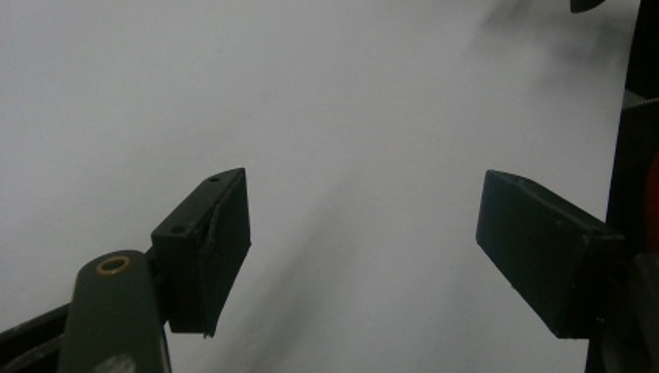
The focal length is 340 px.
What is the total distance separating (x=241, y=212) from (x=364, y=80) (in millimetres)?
155

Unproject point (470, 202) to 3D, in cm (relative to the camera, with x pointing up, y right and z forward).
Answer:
(-0.9, 7.7, 18.4)

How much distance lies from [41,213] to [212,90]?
0.334ft

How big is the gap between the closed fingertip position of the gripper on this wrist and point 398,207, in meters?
0.07

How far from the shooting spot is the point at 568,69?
26.5 centimetres

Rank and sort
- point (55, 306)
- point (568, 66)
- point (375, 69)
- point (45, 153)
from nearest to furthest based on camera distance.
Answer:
1. point (55, 306)
2. point (45, 153)
3. point (375, 69)
4. point (568, 66)

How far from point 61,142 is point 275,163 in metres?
0.10

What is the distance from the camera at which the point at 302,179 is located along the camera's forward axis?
175mm

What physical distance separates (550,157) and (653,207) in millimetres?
55

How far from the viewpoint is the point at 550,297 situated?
0.251ft

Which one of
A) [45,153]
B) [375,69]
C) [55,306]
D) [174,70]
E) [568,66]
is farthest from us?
[568,66]

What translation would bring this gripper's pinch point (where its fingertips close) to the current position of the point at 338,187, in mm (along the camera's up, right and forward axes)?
(2, -6, 64)

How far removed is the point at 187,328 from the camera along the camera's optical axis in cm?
7.3

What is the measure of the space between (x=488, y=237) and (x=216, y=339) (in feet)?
0.35

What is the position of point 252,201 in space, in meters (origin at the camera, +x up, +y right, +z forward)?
(-0.007, -0.038, 0.165)

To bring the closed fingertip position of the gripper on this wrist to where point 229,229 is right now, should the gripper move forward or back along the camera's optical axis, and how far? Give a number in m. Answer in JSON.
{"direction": "back", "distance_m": 0.026}

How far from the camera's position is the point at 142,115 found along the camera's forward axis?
18.0 cm

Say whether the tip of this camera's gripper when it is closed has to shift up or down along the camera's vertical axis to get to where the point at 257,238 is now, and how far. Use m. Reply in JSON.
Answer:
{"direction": "down", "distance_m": 0.022}

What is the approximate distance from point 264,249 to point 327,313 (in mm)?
39

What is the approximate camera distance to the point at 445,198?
183 mm

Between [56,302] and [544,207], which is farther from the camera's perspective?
[56,302]

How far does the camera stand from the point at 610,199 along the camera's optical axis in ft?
0.67

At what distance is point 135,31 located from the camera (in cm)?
21.1

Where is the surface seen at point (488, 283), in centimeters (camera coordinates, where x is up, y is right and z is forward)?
(-4.7, 7.7, 16.2)

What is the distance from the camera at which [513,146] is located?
0.21 meters

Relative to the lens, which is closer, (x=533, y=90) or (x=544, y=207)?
(x=544, y=207)

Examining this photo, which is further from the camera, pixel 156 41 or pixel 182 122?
pixel 156 41
